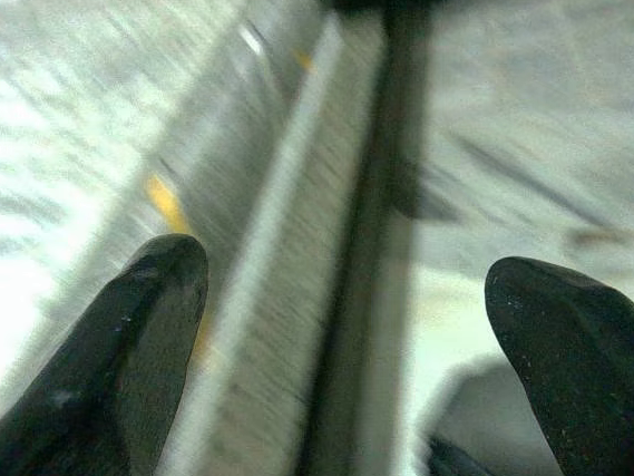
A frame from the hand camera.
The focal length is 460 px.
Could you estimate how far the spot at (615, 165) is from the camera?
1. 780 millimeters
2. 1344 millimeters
1.

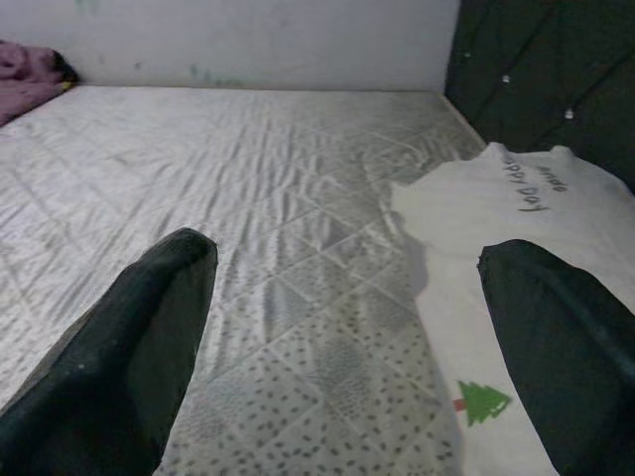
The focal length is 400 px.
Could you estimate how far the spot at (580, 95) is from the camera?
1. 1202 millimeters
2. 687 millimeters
2.

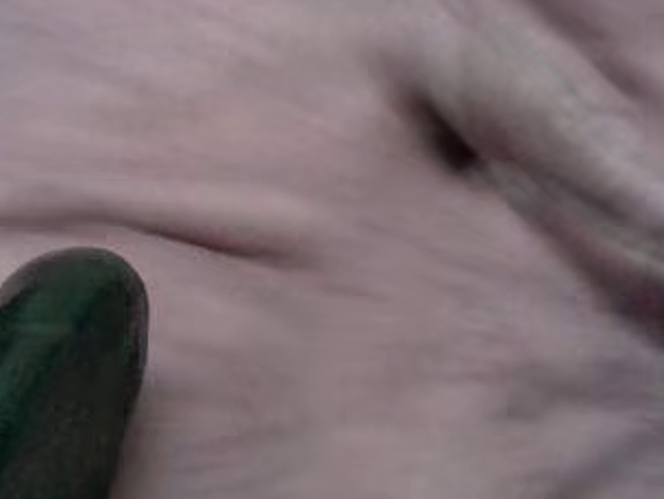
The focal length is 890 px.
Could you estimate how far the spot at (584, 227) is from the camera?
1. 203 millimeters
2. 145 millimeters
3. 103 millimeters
3.

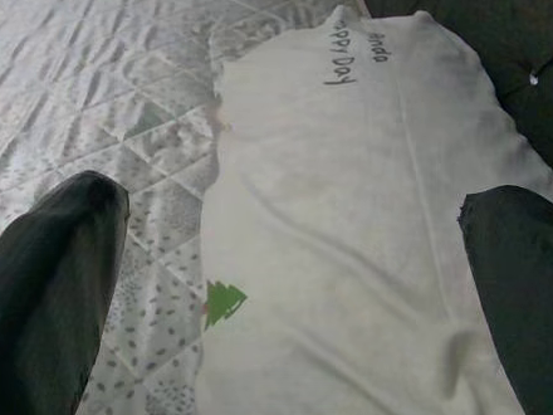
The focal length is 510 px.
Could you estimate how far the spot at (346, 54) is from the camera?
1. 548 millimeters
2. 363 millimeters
1.

